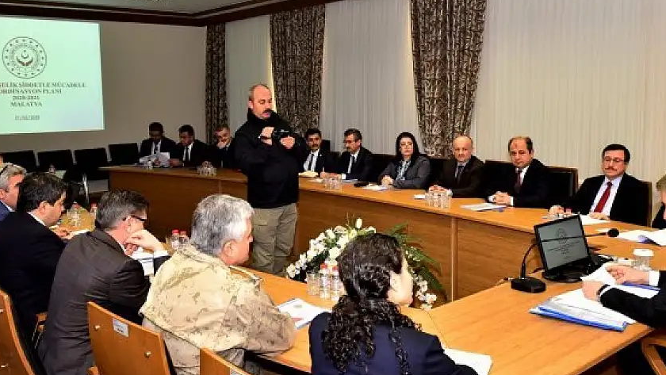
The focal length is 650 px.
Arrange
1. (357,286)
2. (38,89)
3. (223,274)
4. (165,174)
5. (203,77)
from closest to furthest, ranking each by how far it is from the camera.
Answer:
(357,286) → (223,274) → (165,174) → (38,89) → (203,77)

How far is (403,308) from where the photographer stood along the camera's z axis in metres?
2.67

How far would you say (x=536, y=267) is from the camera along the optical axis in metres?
4.25

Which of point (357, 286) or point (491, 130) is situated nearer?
point (357, 286)

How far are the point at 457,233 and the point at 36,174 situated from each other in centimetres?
286

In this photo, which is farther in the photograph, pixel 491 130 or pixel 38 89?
pixel 38 89

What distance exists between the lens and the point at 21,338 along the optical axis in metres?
2.48

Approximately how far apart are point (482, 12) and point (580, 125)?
1663 mm

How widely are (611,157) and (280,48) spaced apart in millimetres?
6054

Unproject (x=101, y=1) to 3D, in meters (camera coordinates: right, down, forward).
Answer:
(-3.39, -2.72, 9.63)

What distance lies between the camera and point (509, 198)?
5.07m

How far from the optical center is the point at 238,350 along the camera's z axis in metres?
2.09

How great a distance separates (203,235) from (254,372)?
0.52 meters

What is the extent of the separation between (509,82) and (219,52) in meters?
5.95

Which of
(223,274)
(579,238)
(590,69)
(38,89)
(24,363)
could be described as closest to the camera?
(223,274)

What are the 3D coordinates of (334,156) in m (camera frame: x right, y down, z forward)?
(0.02, -0.37, 7.75)

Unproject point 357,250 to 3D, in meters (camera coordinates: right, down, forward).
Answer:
(0.07, 0.17, 1.76)

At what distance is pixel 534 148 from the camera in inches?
264

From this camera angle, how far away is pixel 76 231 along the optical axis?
14.9 ft

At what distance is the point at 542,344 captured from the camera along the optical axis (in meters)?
2.31

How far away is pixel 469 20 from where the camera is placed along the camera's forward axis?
703 centimetres

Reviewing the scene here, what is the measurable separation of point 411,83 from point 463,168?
2278 millimetres
